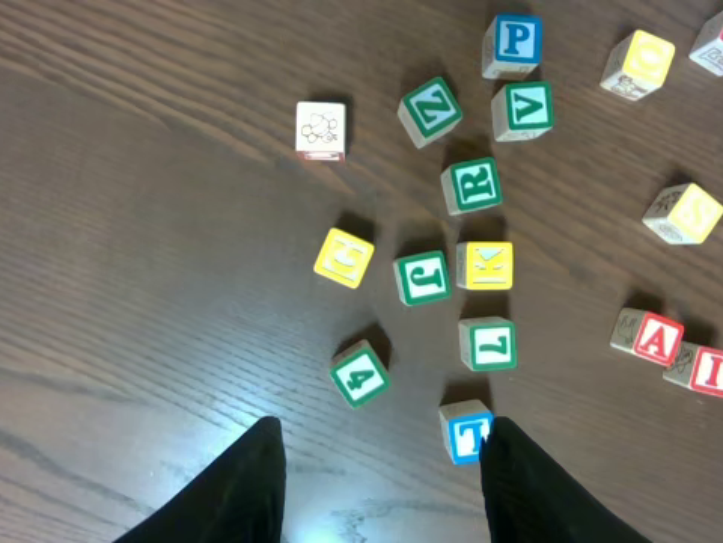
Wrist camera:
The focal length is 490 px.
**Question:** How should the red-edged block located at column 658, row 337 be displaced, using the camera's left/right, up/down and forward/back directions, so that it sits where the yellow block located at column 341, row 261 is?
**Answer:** 0.209 metres left, 0.050 metres up, 0.015 metres back.

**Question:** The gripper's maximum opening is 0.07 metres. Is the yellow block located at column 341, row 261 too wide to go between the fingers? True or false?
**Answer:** False.

